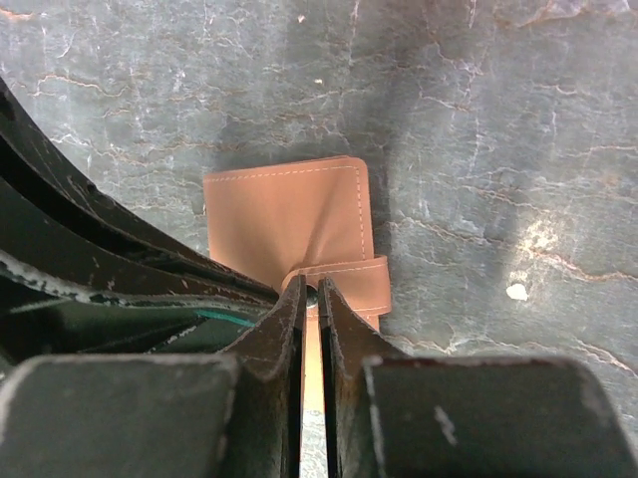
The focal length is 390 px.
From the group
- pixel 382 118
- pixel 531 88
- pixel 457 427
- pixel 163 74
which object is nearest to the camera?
pixel 457 427

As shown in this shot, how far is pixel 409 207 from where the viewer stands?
154 mm

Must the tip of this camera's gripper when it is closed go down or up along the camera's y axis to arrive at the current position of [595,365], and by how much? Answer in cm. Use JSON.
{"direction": "down", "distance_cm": 2.7}

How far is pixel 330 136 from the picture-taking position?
162mm

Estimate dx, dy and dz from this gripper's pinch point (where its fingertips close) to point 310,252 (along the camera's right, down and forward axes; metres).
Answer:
(-0.001, -0.013, 0.006)

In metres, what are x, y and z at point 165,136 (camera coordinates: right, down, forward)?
(-0.076, -0.052, 0.195)

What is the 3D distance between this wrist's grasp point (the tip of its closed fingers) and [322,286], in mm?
15

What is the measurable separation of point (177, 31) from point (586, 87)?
0.557ft

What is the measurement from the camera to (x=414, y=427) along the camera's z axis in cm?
3.1

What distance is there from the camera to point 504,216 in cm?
14.1

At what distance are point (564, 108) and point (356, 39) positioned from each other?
0.078 m

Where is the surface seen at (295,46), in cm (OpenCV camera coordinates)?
(-0.9, -8.0, 16.0)

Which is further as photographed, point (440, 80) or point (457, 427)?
point (440, 80)

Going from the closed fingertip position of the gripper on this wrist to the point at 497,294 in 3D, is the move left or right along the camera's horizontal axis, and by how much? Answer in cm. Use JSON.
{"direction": "right", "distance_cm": 7.0}

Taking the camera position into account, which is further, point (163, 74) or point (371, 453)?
point (163, 74)

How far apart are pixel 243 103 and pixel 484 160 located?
0.105 metres

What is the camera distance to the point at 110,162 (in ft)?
0.700

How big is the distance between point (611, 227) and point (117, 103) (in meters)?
0.227

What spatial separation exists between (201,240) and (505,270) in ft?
0.458

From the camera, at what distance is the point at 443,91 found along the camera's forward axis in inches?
5.58

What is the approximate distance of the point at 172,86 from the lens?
0.617 feet

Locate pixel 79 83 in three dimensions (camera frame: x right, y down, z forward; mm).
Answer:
(-131, -86, 212)

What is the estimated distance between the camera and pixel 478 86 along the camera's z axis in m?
0.137

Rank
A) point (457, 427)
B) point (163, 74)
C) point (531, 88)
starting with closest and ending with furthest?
point (457, 427), point (531, 88), point (163, 74)

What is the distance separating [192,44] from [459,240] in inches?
5.80

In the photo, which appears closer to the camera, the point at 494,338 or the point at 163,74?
the point at 494,338

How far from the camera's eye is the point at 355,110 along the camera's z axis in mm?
155
